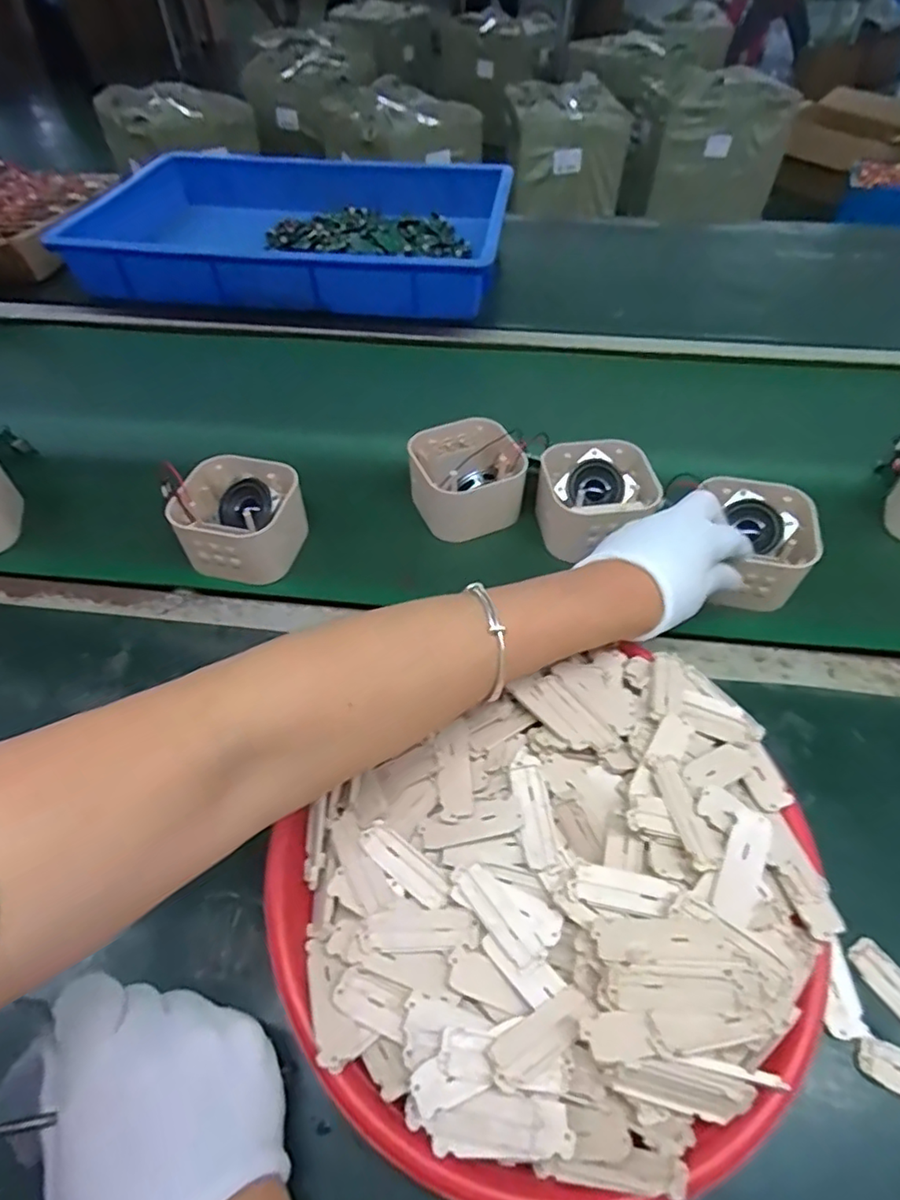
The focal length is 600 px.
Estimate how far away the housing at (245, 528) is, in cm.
49.5
